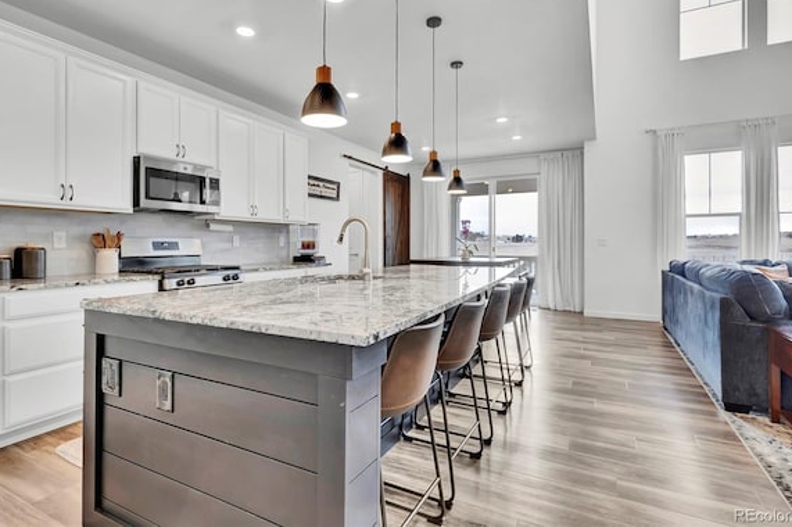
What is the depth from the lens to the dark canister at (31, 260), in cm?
261.9
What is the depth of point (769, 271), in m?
3.934
